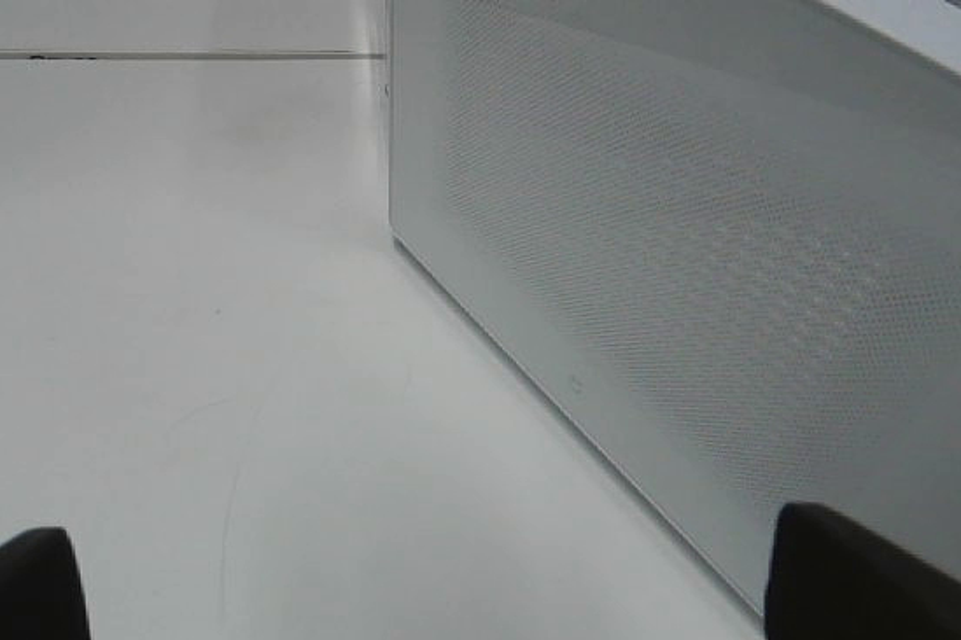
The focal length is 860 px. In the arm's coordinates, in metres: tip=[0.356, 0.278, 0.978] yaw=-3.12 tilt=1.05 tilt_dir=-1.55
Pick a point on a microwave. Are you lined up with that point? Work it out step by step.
Microwave: pixel (695, 263)
Going straight down, the gripper lands: below the picture
Error right in the picture ~ 0.104 m
Error up in the picture ~ 0.191 m
Picture right, in the arm's axes = (cos(yaw), sin(yaw)) = (cos(-3.12), sin(-3.12)) = (-1.000, -0.022)
Picture up, in the arm's axes = (-sin(yaw), cos(yaw)) = (0.022, -1.000)
Move = error right * picture right + error up * picture up = 0.104 * (-1.000, -0.022) + 0.191 * (0.022, -1.000) = (-0.100, -0.193) m
New position = tip + move = (0.356, 0.278) + (-0.100, -0.193) = (0.256, 0.085) m
Distance to move = sqrt((-0.100)**2 + (-0.193)**2) = 0.217 m
Lined up (within 0.02 m)? 0.217 >= 0.02, so no
